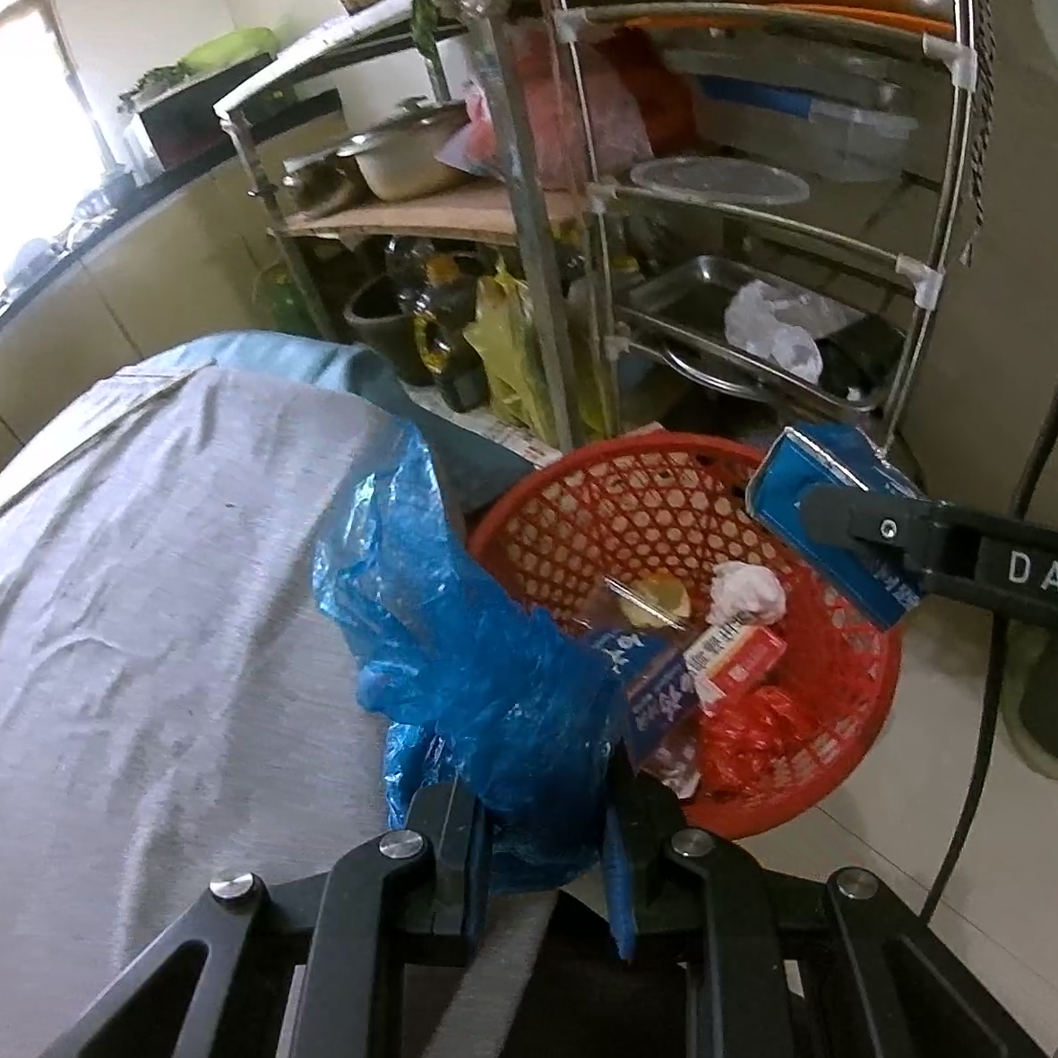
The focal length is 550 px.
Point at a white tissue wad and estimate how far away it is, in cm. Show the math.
Position in the image: (748, 592)
Endpoints: (747, 563), (747, 623)
Apparent size = 623 - 563 = 60 px
Actual size ≈ 4.0 cm
Distance from the camera = focal length · actual size / apparent size = 550 · 4.0 / 60 = 36.7 cm
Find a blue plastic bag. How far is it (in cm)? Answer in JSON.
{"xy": [489, 697], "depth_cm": 9.4}
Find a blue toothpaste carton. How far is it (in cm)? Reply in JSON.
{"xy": [807, 454], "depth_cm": 16.0}
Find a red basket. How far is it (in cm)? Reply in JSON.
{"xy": [628, 507], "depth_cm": 36.7}
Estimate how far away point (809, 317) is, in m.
0.49
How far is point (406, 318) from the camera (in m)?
0.82
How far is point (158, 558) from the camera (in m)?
0.29
